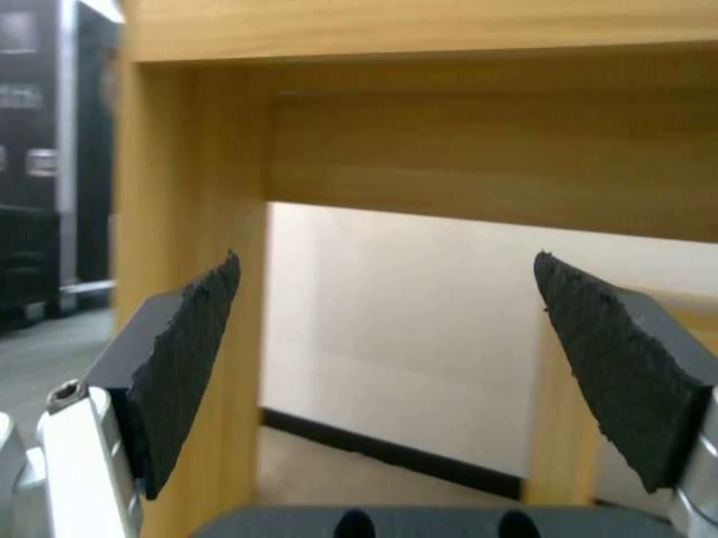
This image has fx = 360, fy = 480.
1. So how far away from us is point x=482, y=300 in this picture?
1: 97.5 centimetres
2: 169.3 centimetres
1
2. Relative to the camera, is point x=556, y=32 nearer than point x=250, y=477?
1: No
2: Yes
2
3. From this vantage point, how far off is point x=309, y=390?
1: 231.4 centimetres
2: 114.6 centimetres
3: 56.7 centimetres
2
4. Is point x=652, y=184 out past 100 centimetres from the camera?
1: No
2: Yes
1
